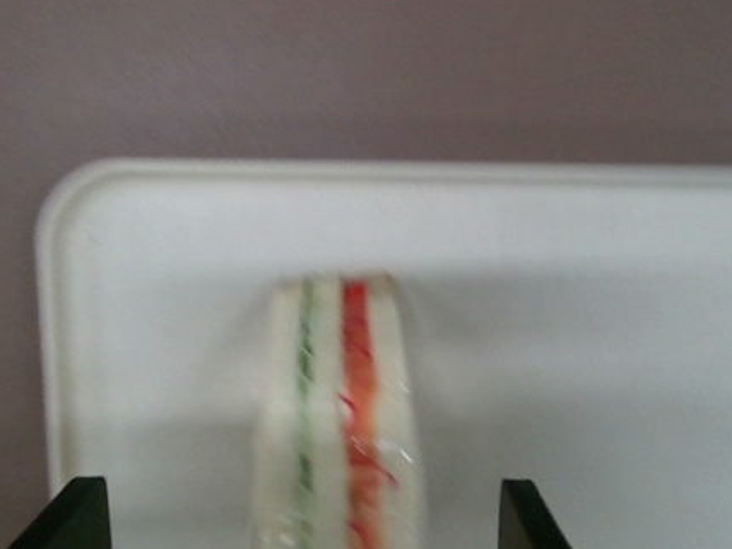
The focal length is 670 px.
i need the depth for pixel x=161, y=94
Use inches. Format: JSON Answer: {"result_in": 10.3}
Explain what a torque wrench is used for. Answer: A torque wrench is used to tighten bolts or nuts to a specific torque.
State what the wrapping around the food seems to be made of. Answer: It seems to be made of thin, clear plastic.
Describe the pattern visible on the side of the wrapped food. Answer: Lengthwise white, green and red stripes
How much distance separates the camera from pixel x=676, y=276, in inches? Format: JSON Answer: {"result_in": 11.2}
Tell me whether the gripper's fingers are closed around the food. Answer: No, the fingers are apart and not closed around the food.
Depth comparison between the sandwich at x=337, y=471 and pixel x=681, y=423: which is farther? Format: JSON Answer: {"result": "pixel x=681, y=423"}
